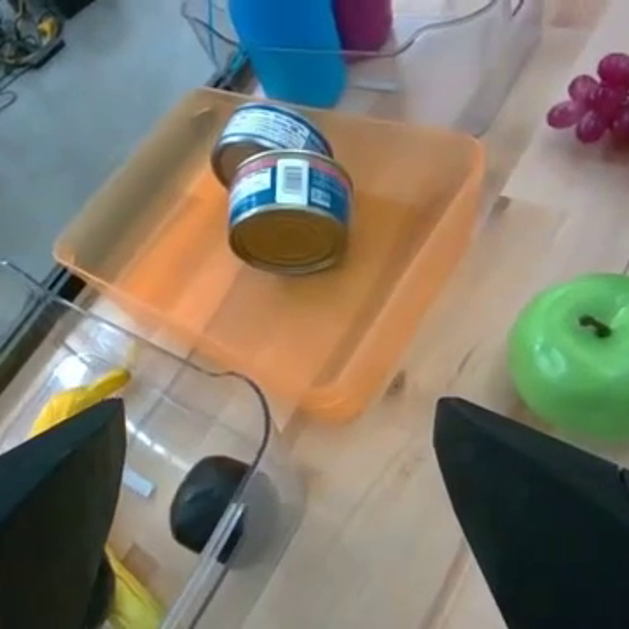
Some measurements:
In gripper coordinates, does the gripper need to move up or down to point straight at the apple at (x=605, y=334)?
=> Down.
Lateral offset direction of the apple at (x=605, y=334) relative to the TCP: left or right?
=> Right.
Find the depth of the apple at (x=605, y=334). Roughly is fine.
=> 25 cm.
